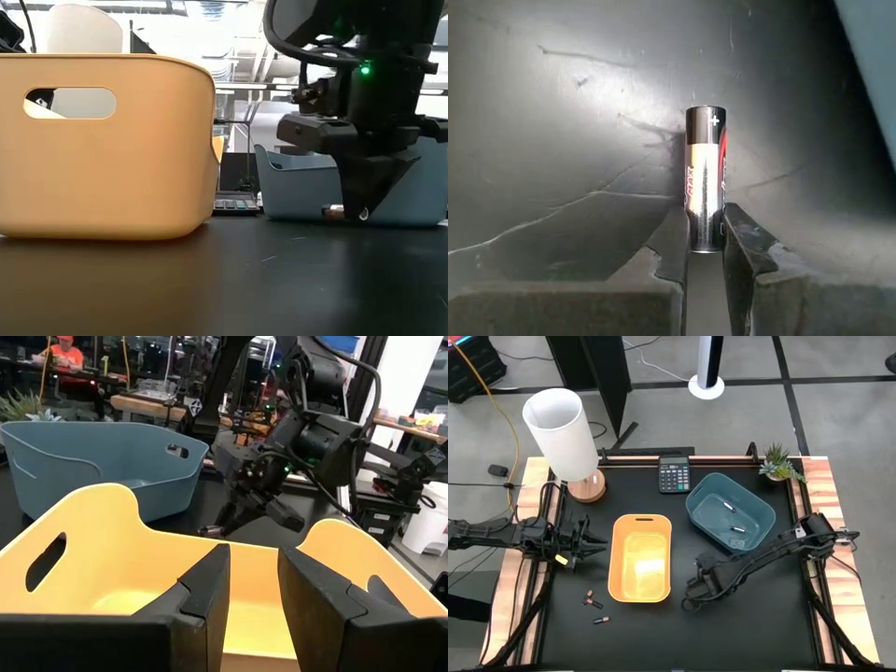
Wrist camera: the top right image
Seen from the camera, the black-and-copper battery @ (704, 168) lies at a depth of 106 mm.
To fit around the black-and-copper battery @ (704, 168), the fingers should spread 14 mm.
